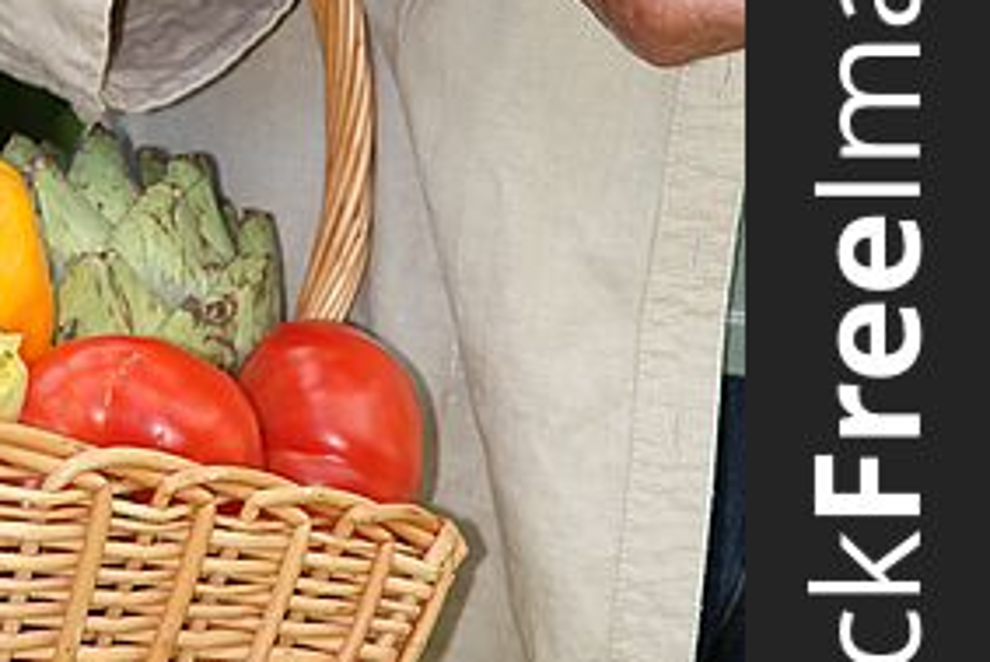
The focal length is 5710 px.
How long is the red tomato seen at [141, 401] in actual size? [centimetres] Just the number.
8.1
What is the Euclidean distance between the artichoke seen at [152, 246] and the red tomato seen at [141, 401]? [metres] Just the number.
0.125
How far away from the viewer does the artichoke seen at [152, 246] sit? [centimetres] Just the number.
211.2
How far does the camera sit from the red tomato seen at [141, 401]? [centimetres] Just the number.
199.6
